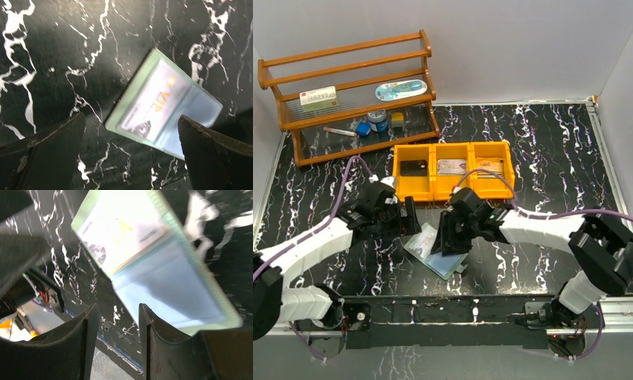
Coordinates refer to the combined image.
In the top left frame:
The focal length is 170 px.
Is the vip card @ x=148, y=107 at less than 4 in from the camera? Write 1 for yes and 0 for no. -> 0
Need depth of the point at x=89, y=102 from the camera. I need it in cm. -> The depth is 18.0 cm.
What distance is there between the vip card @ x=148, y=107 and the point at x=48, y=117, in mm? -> 108 mm or so.
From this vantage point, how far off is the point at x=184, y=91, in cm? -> It's 21.4 cm away.
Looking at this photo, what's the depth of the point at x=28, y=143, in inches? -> 3.2 in or so.
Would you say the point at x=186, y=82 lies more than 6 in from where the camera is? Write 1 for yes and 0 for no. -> 1
